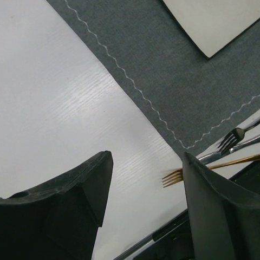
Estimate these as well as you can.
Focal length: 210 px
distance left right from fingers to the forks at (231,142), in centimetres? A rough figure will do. 15 cm to the right or so.
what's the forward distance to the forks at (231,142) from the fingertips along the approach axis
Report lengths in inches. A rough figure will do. 6 in or so.
